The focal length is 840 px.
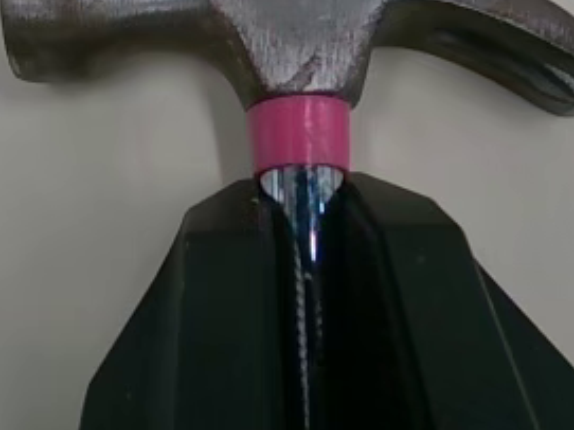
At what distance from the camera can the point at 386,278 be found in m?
0.073

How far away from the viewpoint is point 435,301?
0.070m

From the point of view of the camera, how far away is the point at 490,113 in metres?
0.114

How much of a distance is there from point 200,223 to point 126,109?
3.1 centimetres

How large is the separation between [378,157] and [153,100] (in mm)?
31

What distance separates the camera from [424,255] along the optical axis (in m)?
0.075

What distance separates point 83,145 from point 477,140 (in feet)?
0.173

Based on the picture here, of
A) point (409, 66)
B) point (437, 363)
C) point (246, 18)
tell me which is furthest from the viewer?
point (409, 66)

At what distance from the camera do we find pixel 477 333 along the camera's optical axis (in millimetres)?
67

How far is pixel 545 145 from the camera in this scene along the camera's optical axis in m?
0.113

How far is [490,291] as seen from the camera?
73 mm

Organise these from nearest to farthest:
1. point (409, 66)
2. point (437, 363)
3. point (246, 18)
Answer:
point (437, 363) → point (246, 18) → point (409, 66)

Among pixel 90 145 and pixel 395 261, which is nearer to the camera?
pixel 395 261

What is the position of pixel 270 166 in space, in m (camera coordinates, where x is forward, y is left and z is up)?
(0.094, 0.002, 0.006)

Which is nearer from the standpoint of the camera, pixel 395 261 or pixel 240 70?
pixel 395 261

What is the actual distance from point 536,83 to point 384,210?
0.032 m

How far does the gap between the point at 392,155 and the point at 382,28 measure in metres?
0.019

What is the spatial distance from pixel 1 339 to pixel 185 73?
0.137ft

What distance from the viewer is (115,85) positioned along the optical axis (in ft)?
0.363

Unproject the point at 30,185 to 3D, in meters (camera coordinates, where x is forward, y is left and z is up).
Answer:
(0.107, 0.034, 0.004)

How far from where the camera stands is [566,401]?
6.5 centimetres

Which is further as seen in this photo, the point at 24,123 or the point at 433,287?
the point at 24,123

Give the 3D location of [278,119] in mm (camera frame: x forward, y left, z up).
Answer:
(93, 1, 11)
